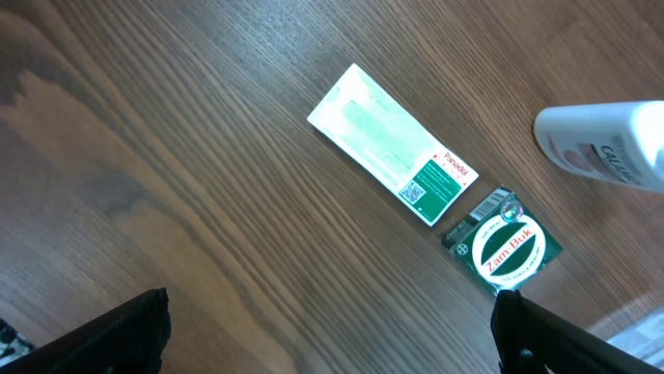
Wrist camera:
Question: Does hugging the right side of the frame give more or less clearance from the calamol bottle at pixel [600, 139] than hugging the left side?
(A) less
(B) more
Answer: (A)

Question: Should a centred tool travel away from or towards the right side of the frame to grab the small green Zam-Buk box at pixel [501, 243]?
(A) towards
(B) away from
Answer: (A)

